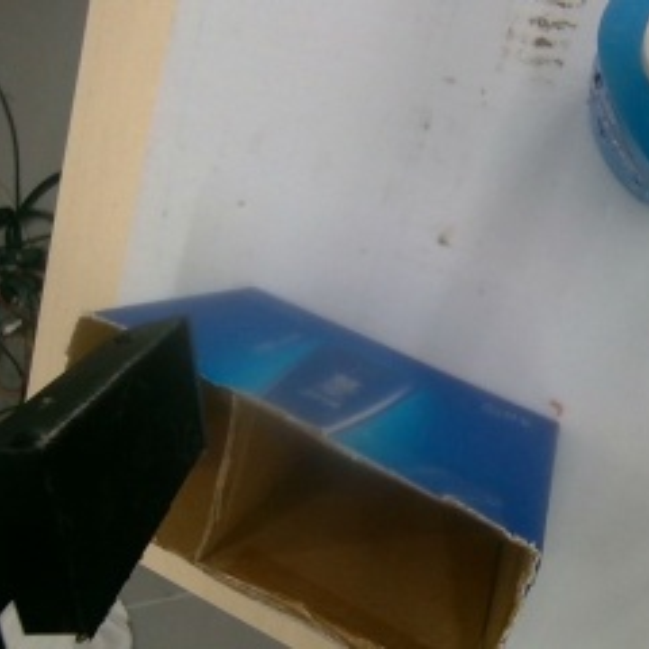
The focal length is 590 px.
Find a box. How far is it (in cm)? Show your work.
Pixel: (361, 507)
Edge pixels: (243, 591), (357, 337)
Apparent span = √((357 - 243)² + (591 - 337)²) = 278 px
Actual span ≈ 17.2 cm
Distance from the camera = focal length × actual span / apparent span = 590 × 17.2 / 278 = 36.5 cm
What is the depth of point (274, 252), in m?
0.44
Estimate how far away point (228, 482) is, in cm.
29.0
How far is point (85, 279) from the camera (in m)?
0.49
